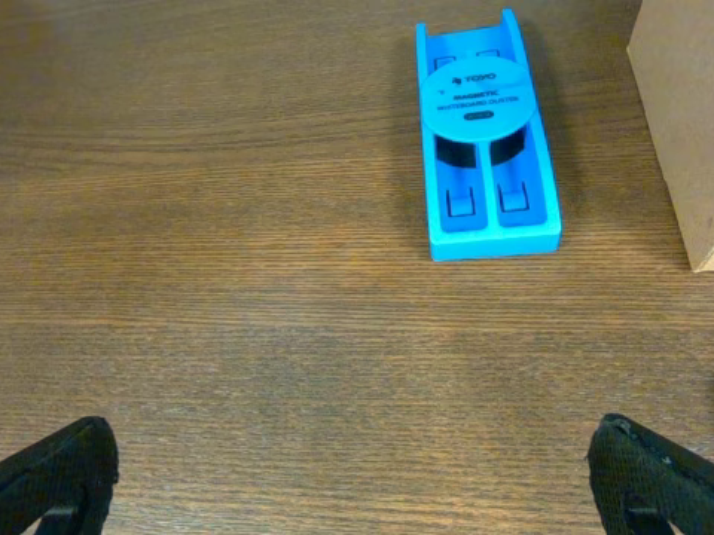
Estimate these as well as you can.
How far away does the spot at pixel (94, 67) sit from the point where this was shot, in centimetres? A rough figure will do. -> 34
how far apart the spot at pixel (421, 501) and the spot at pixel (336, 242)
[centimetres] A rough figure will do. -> 12
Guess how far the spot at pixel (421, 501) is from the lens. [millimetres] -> 169
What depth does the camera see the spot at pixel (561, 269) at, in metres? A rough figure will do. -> 0.20
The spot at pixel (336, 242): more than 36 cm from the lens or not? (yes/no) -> no
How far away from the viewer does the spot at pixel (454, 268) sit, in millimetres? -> 210
